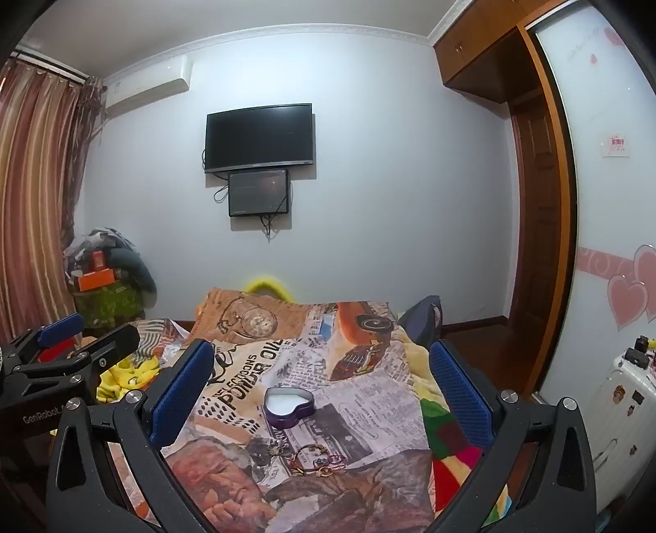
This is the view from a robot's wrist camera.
In camera coordinates, pixel (452, 326) has a depth of 1.9 m.
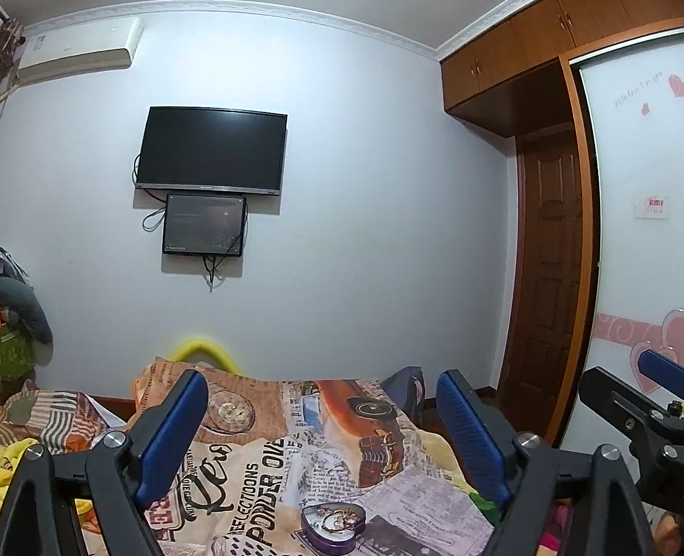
In camera coordinates, pixel (338, 368) has a depth of 1.8 m.
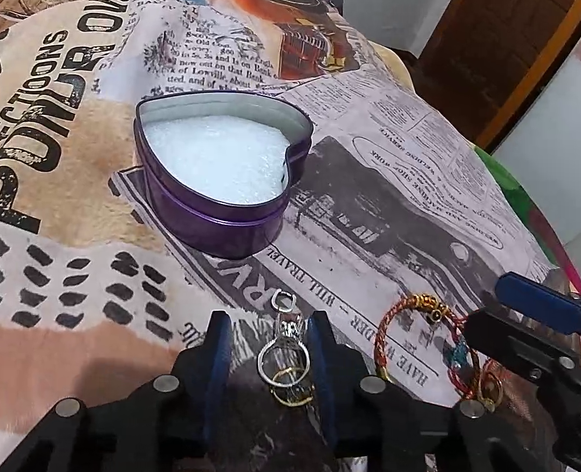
In camera coordinates, pixel (297, 47) has a depth of 0.3 m.
